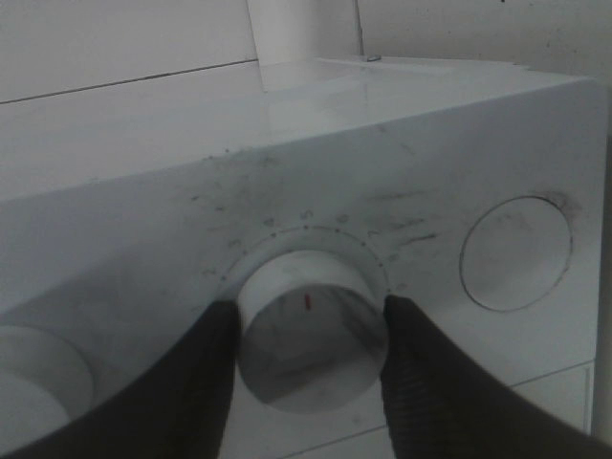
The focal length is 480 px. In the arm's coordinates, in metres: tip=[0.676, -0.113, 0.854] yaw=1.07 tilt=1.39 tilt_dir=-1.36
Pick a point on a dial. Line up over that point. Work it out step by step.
Dial: at (306, 301)
Spot straight below the gripper: (306, 334)
Error right in the image ≈ -0.004 m
Error up in the image ≈ 0.015 m
Image right, in the arm's axes = (cos(yaw), sin(yaw)) = (cos(1.07), sin(1.07)) = (0.480, 0.877)
Image up, in the arm's axes = (-sin(yaw), cos(yaw)) = (-0.877, 0.480)
Move = error right × image right + error up × image up = -0.004 × (0.480, 0.877) + 0.015 × (-0.877, 0.480) = (-0.015, 0.004) m
Target = tip + move = (0.676, -0.113) + (-0.015, 0.004) = (0.661, -0.109) m
Distance to move = √((-0.015)² + 0.004²) = 0.016 m
Lined up before moving (within 0.02 m)? 0.016 < 0.02, so yes
